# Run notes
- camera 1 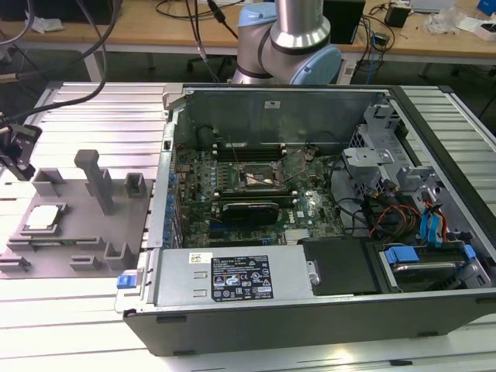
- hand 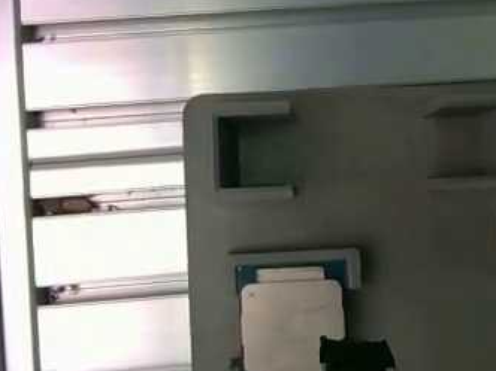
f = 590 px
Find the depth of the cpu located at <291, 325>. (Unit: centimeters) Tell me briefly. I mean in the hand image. The depth of the cpu located at <291, 325> is 25.3 cm.
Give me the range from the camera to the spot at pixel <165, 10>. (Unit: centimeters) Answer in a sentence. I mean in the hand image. The picture puts the spot at pixel <165, 10> at a depth of 27.4 cm.
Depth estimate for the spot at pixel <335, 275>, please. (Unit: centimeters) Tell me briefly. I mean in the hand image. The depth of the spot at pixel <335, 275> is 25.5 cm.
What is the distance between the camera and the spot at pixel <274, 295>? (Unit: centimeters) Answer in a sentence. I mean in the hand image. The camera is separated from the spot at pixel <274, 295> by 25.3 cm.
